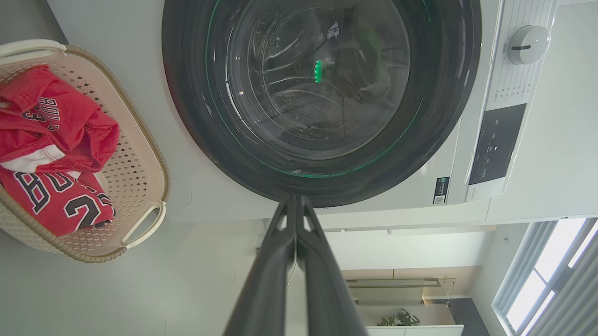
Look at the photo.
[request] Give the pixel coordinates of a white knob. Return JSON.
[reply] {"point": [528, 44]}
[request] Give a pixel on the dark control panel, and its distance along the optical axis in centimetres. Return JSON.
[reply] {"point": [497, 142], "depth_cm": 32.4}
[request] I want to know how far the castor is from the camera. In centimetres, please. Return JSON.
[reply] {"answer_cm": null}
[request] Say the depth of pixel (238, 167). In centimetres, please. Return JSON.
[reply] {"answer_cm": 40.4}
